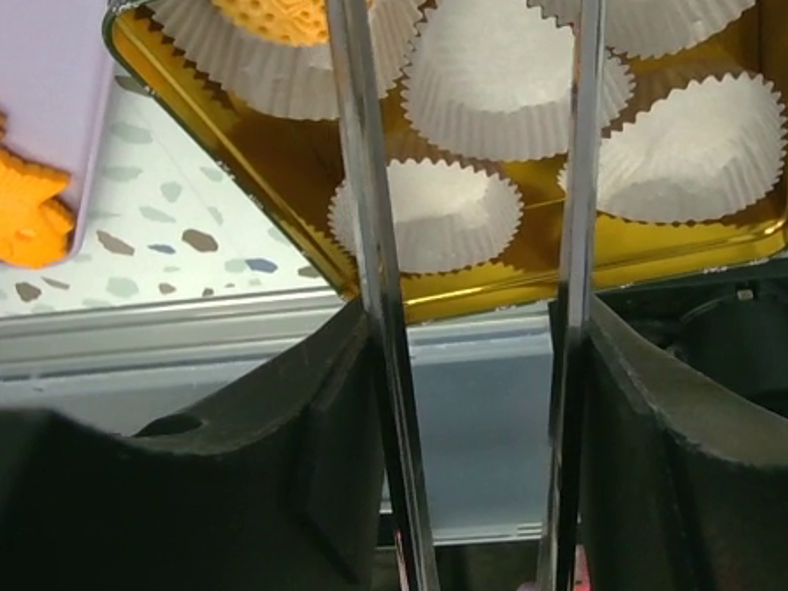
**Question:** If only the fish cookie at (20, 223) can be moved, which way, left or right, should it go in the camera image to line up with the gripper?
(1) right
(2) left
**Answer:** (1) right

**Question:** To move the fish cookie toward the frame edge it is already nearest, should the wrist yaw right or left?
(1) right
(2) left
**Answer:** (1) right

